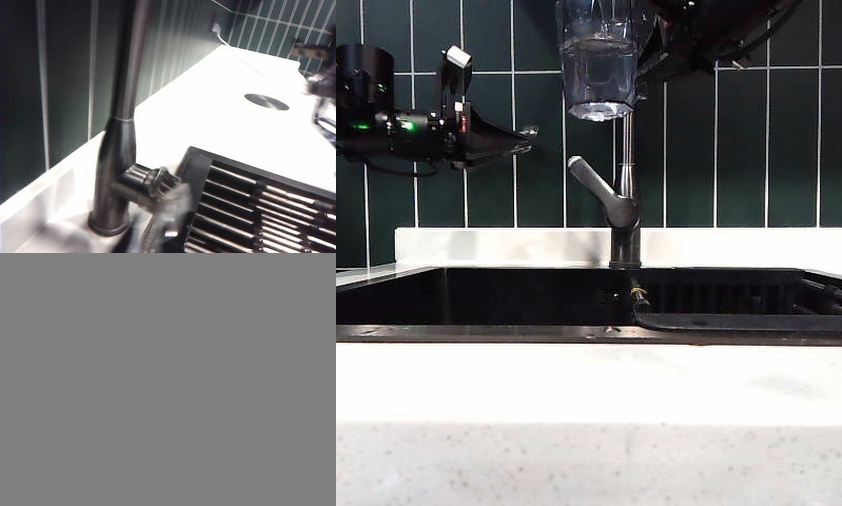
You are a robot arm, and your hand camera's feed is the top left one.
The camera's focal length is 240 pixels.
**What's the depth to the spot at column 214, row 65?**
about 124.5cm

**nearer the camera? the round metal disc seen at column 266, row 101 or the spot at column 86, row 116**
the spot at column 86, row 116

**Estimate the distance that separates the spot at column 86, row 116 and the round metal disc seen at column 266, row 101.**
about 74.2cm

**What's the distance to the spot at column 268, row 193 from the camera position?**
about 43.3cm

**Quick one: depth of the spot at column 163, row 107?**
about 62.6cm

**Is the spot at column 149, row 8 at a shallower depth than the spot at column 121, row 160? (Y/N)**
Y

**What depth would a depth sensor at the camera report for the spot at column 38, row 28?**
about 19.9cm

